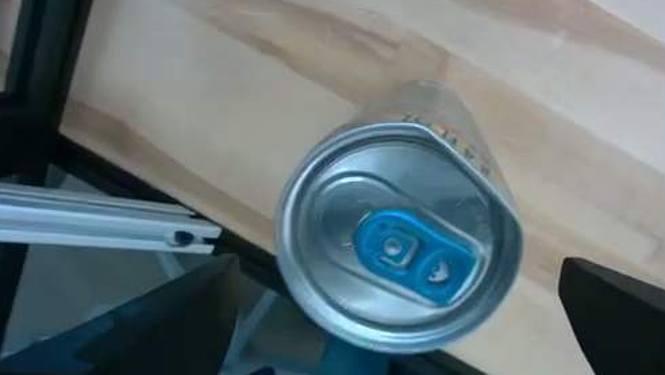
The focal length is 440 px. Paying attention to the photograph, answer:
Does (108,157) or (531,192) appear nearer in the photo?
(531,192)

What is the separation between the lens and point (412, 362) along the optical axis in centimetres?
25.3

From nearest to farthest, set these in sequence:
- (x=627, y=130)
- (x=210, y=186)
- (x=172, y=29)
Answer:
(x=627, y=130)
(x=172, y=29)
(x=210, y=186)

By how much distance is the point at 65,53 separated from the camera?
25.0 cm

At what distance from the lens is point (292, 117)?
0.234 m

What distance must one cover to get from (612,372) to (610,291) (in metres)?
0.016

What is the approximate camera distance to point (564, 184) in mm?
209

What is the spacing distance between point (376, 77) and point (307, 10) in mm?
47

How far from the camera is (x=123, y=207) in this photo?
238mm

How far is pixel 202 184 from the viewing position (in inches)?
10.25

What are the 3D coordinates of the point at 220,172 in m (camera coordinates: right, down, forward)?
(-0.063, -0.008, 0.255)

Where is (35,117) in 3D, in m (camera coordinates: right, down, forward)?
(-0.168, -0.040, 0.260)

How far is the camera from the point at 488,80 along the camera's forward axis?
204mm

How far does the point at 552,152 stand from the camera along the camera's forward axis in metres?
0.206

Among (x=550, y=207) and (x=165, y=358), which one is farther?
(x=550, y=207)

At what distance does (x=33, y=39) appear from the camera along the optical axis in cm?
24.5

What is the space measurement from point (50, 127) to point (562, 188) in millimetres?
289

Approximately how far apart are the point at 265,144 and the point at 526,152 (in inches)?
5.35

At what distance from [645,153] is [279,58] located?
18.4 centimetres

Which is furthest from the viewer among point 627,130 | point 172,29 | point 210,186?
point 210,186

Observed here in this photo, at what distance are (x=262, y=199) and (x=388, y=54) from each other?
0.106 meters

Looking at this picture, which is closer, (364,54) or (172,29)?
(364,54)

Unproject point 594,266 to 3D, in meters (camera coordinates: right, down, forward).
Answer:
(0.059, 0.018, 0.094)
